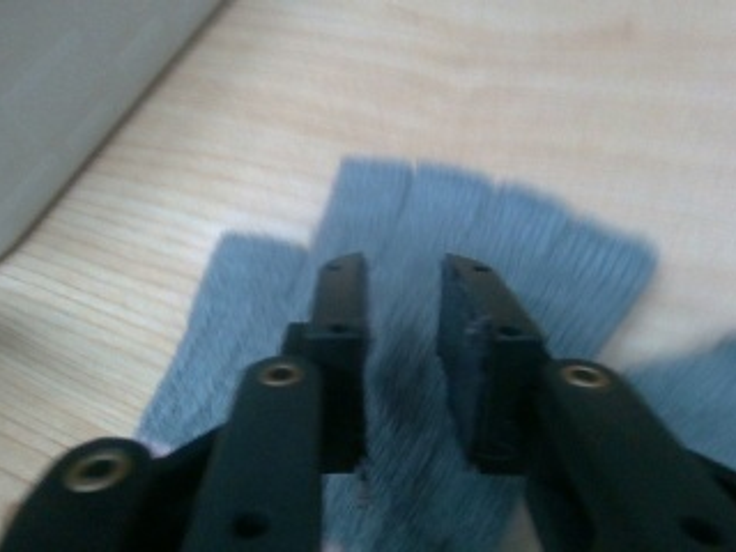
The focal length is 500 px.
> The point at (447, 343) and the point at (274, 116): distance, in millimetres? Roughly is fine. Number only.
134
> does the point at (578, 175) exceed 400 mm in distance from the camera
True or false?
false
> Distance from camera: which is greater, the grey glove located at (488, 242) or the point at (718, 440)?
grey glove located at (488, 242)
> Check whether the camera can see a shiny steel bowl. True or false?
false
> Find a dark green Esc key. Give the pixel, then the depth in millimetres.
no dark green Esc key visible
